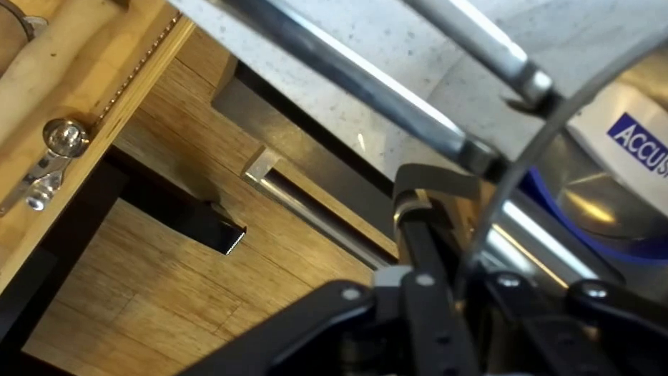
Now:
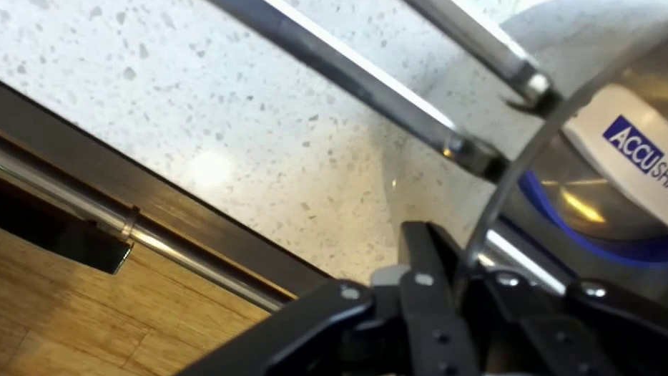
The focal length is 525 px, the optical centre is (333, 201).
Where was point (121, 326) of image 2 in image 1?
[217, 297]
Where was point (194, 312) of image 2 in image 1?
[283, 290]
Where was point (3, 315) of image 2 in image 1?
[114, 278]
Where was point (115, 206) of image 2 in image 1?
hidden
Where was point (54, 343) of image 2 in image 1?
[156, 307]
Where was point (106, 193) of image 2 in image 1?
hidden
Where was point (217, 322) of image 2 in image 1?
hidden
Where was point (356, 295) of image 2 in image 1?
on the gripper
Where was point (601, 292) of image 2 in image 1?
on the gripper
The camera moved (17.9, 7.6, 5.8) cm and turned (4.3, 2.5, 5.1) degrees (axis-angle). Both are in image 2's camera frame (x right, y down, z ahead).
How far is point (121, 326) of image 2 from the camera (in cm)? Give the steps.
Same point in image 1: (217, 297)
Lens distortion: small
Corrected for the turn = (217, 297) rotated by (-4.3, -2.5, -5.1) degrees = (202, 351)
Shift in x = 202 − 121 = 81 px
Pixels from centre = 202 − 333 = -131 px
Depth = (focal length × move right − pixels from centre × move ahead) ÷ shift = (525 × 17.9 − (-131) × 5.8) ÷ 81 = (9397.5 − (-759.8)) ÷ 81 = 10157.3 ÷ 81 = 125.4 cm
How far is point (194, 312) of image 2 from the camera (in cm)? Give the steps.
Same point in image 1: (283, 290)
Lens distortion: small
Corrected for the turn = (283, 290) rotated by (-4.3, -2.5, -5.1) degrees = (269, 337)
Shift in x = 269 − 194 = 75 px
Pixels from centre = 269 − 333 = -64 px
Depth = (focal length × move right − pixels from centre × move ahead) ÷ shift = (525 × 17.9 − (-64) × 5.8) ÷ 75 = (9397.5 − (-371.2)) ÷ 75 = 9768.7 ÷ 75 = 130.2 cm
